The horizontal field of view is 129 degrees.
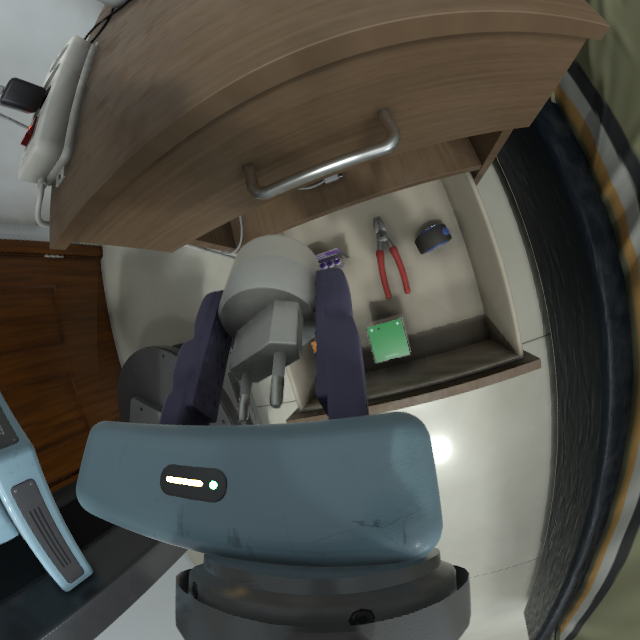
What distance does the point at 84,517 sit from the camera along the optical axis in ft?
1.12

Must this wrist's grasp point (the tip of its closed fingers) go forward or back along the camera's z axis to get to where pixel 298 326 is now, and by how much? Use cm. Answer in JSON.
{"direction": "back", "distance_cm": 2.4}

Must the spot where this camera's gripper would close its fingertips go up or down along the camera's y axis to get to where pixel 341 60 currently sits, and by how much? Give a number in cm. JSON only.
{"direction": "up", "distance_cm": 12.3}

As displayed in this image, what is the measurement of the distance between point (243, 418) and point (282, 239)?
2.80 inches

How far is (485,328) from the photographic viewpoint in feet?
1.74

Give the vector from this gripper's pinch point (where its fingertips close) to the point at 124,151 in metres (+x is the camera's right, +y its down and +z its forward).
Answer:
(-0.120, -0.089, 0.006)

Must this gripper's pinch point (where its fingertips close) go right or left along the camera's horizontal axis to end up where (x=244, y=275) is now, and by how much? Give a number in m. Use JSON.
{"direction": "left", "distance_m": 0.026}

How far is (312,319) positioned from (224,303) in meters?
0.03

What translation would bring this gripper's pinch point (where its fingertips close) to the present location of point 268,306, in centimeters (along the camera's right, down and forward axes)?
(-1.8, 1.0, -1.8)

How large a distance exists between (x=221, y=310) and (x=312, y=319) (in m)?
0.04

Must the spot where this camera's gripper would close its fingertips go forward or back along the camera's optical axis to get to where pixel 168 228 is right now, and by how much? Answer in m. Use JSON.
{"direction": "forward", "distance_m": 0.129}

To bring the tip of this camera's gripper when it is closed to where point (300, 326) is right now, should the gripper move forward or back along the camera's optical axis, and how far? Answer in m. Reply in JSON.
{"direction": "back", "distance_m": 0.020}

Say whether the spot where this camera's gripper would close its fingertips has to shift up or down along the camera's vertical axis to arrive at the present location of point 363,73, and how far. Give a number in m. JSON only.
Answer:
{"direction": "up", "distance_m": 0.127}

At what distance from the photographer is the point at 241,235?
435 mm

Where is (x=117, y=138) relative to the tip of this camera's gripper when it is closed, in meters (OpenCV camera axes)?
(-0.133, -0.105, 0.008)

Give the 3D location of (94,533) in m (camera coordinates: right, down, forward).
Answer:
(-0.445, 0.421, 0.318)

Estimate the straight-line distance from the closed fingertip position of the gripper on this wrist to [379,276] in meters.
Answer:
0.49

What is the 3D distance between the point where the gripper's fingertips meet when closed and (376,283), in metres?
0.49

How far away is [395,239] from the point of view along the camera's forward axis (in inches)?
22.32

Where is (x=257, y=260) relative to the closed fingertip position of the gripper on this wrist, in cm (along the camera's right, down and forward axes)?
(-2.3, -0.8, -1.5)
